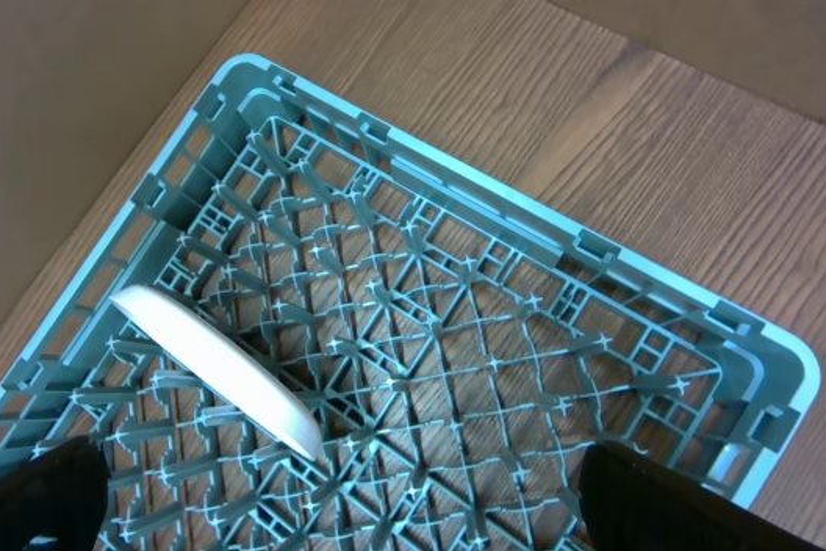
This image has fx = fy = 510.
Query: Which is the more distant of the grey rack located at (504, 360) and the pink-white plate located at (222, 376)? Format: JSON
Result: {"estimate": "grey rack"}
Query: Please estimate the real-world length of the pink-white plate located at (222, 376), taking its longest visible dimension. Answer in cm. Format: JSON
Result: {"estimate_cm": 17.4}
